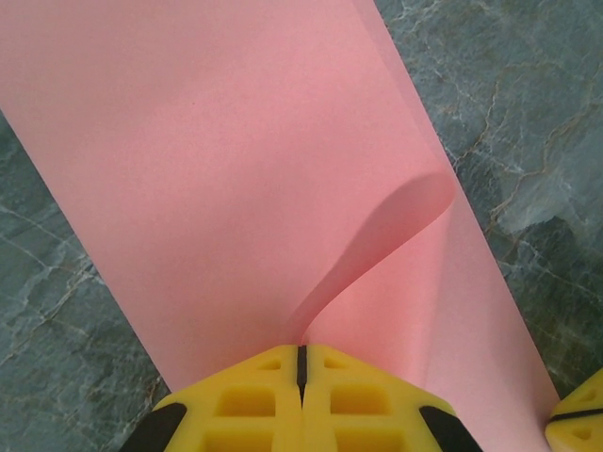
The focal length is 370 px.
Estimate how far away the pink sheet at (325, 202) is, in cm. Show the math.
True span ≈ 9.5 cm
Opposite edges: (117, 299), (441, 148)
Span in the image = √((441 − 117)² + (299 − 148)²) = 357 px
Depth = focal length × true span ÷ span in the image = 370 × 9.5 ÷ 357 = 9.8 cm
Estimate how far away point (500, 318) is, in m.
0.11
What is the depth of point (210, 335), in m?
0.09
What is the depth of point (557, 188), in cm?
11.6
